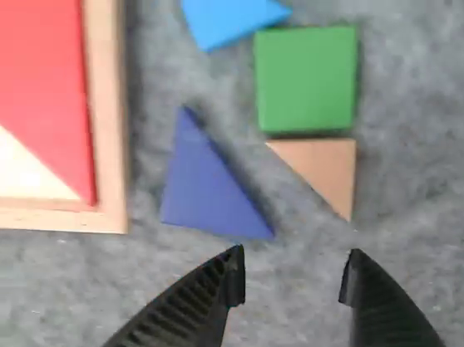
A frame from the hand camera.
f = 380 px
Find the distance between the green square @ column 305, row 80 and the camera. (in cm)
Roughly 13.2 cm.
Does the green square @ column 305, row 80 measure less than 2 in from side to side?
Yes.
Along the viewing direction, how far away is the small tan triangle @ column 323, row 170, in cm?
Roughly 14.5 cm.
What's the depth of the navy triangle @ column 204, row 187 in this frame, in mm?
Roughly 145 mm.
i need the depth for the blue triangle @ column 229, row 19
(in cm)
Roughly 12.6 cm.
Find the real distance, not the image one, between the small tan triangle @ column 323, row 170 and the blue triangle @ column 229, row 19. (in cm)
Roughly 6.3 cm.
